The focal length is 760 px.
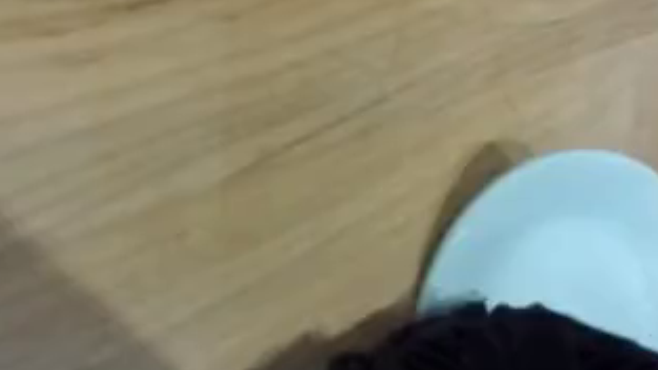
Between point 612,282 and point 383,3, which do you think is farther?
point 612,282

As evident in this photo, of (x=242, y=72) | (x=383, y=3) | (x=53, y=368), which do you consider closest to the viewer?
(x=53, y=368)

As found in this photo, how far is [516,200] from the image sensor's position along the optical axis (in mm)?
204

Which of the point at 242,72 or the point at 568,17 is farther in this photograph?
the point at 568,17

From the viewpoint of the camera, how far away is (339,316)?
17.0 cm

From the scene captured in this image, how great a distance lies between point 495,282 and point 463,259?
0.035 ft

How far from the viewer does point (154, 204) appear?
12.6 centimetres

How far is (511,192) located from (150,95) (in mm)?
113

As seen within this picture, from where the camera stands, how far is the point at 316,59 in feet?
0.518

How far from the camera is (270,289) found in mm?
150

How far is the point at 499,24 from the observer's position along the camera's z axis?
0.736 feet

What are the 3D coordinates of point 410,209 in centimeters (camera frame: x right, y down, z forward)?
(2.1, 0.6, 19.3)

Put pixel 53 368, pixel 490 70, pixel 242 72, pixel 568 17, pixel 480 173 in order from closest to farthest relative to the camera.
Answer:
pixel 53 368, pixel 242 72, pixel 480 173, pixel 490 70, pixel 568 17

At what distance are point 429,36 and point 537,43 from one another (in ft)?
0.222

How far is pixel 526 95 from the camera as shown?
243 mm

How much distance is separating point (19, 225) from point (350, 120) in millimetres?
81

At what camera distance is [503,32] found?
8.95 inches

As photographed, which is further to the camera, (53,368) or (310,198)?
(310,198)

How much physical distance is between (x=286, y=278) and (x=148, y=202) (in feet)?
0.130

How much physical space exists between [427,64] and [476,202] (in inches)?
1.51

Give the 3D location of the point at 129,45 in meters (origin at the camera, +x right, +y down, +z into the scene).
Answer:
(-0.031, -0.021, 0.120)

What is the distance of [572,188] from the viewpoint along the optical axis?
8.23 inches

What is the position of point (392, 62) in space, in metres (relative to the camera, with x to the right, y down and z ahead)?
(0.014, -0.028, 0.181)
